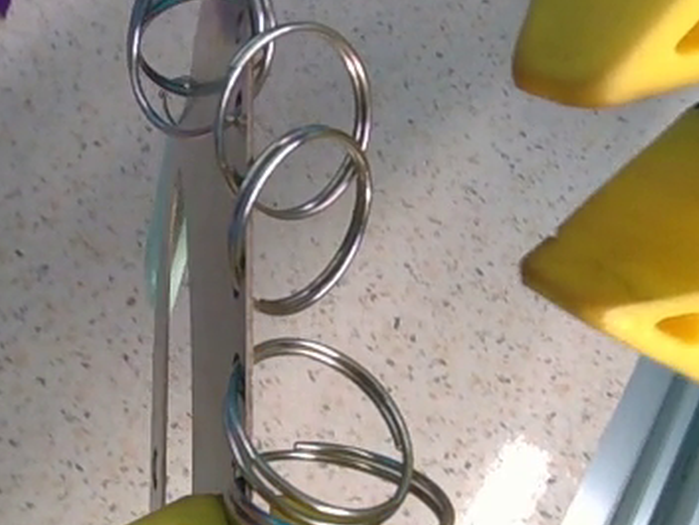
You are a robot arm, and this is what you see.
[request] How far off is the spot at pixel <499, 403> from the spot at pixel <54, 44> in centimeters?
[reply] 24.9cm
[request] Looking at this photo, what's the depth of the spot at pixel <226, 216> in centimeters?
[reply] 8.7cm
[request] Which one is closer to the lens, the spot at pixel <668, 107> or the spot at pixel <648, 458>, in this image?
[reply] the spot at pixel <648, 458>
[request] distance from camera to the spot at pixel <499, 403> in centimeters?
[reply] 32.9cm
